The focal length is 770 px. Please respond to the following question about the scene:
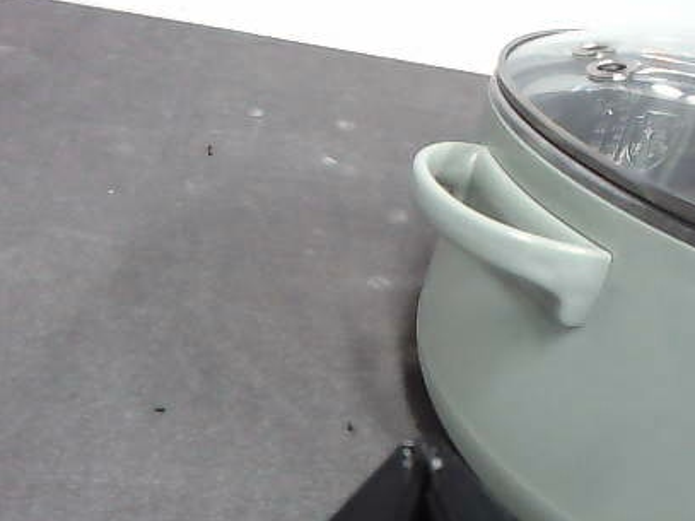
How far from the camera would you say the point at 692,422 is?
0.674ft

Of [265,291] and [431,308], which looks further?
[265,291]

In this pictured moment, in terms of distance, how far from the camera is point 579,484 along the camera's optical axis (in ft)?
0.774

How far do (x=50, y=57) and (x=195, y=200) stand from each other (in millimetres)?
230

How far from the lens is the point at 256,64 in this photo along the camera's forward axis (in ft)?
2.225

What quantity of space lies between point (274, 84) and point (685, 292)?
0.495 m

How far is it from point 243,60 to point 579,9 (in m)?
0.345

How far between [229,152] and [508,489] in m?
0.326

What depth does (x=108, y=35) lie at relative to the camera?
26.61 inches

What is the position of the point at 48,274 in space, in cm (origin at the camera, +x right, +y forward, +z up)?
(-13.7, 37.3, -0.7)

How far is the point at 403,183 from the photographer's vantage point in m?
0.524

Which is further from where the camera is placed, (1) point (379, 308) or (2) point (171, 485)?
(1) point (379, 308)

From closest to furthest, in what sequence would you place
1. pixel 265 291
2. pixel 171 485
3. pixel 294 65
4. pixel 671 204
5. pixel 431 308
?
pixel 671 204 → pixel 171 485 → pixel 431 308 → pixel 265 291 → pixel 294 65

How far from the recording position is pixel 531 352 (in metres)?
0.241

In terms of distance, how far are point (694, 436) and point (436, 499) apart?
134mm

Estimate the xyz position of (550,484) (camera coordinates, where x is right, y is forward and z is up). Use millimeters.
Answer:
(66, 244, -73)

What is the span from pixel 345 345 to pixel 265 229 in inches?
4.22

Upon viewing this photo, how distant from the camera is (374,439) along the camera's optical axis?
0.309 metres

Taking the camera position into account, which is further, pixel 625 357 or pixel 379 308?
pixel 379 308

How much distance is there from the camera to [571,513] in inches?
9.46

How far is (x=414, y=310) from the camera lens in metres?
0.393

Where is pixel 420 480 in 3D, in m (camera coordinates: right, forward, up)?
(0.011, 0.111, -0.032)

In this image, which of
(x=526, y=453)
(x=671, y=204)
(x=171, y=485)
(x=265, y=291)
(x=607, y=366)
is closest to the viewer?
(x=671, y=204)
